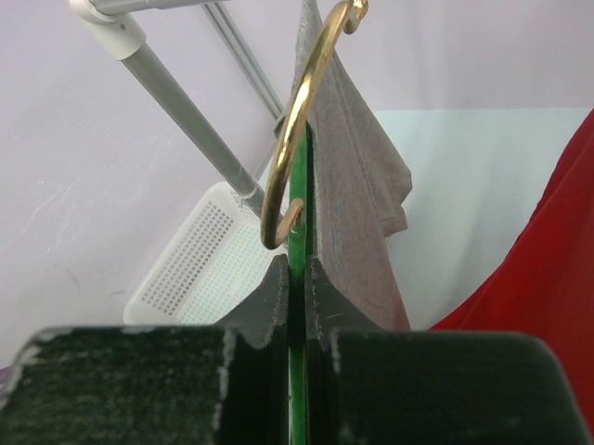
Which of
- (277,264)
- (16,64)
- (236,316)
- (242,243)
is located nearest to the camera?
(236,316)

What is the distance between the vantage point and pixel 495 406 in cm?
3.0

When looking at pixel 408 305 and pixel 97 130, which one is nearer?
pixel 408 305

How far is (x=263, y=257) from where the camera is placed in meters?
0.791

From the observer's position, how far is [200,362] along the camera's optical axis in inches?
1.29

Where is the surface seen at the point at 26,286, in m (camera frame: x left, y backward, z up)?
(0.474, -0.618, -0.108)

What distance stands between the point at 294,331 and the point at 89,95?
0.715 m

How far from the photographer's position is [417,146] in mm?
772

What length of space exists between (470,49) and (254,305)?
0.723m

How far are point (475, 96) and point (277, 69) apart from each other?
0.464m

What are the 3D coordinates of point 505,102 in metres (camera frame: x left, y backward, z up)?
(-0.407, -0.715, 0.243)

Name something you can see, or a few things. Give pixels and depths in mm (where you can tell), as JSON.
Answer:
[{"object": "brass hook", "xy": [301, 121]}, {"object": "green bar", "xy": [297, 233], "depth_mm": 134}]

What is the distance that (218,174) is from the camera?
912 mm

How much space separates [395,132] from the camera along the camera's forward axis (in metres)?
0.822

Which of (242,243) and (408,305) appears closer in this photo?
(408,305)

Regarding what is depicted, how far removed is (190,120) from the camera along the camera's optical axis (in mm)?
277

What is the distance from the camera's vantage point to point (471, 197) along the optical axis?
0.652 m

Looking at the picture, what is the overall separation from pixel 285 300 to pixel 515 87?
76.4cm
